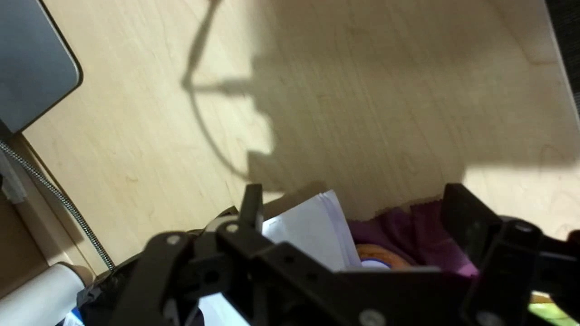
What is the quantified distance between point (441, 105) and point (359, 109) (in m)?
0.054

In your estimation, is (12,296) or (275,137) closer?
(275,137)

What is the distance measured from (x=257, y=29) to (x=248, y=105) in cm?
5.9

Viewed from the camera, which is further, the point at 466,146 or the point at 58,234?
the point at 58,234

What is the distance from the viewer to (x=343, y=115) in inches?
9.64

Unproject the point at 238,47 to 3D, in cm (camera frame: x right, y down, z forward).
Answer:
(-4.1, -9.0, 25.6)

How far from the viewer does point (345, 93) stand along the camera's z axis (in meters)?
0.238

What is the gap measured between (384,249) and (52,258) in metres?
0.460

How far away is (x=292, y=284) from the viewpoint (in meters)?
0.082

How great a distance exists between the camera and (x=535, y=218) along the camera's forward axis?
0.222 meters

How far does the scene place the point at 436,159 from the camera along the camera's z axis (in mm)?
232

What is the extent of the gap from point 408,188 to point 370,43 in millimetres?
108

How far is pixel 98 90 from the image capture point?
330mm

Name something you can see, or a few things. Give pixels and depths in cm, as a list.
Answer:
- papers [308, 226]: 21.6 cm
- cloth [408, 226]: 25.2 cm

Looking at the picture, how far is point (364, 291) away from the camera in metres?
0.079

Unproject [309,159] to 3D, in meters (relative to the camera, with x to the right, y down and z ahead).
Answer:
(0.014, -0.004, 0.270)

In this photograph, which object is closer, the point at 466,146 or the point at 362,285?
the point at 362,285

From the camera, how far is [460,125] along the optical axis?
217 millimetres
